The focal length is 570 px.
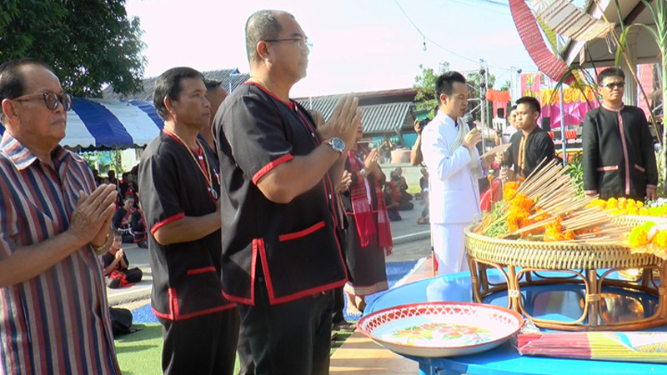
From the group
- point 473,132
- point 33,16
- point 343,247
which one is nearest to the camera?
point 343,247

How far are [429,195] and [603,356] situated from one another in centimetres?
275

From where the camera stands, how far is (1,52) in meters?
8.95

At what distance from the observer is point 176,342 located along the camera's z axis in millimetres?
2289

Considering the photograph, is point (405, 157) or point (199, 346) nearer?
point (199, 346)

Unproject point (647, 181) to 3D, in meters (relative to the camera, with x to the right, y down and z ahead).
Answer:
(2.65, -0.05, 4.84)

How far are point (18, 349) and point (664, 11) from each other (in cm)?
385

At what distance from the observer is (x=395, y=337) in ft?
5.22

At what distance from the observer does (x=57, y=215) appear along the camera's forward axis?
1715mm

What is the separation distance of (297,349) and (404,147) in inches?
914

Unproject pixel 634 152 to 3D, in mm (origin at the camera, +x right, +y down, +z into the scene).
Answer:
(2505, -288, 4758)

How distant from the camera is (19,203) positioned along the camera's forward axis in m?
1.62

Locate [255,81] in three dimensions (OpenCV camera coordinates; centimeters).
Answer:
(-25, -34, 181)

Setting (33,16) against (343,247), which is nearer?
(343,247)

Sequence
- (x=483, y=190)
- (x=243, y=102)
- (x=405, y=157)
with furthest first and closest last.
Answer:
1. (x=405, y=157)
2. (x=483, y=190)
3. (x=243, y=102)

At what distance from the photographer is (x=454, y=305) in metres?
1.78

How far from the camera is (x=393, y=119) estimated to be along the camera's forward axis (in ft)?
87.1

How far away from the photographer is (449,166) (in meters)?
3.76

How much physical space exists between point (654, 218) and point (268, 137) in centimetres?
130

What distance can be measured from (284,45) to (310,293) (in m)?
0.77

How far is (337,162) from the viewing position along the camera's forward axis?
1.90 metres

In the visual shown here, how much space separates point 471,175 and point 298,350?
261cm

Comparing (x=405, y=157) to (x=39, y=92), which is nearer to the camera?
(x=39, y=92)
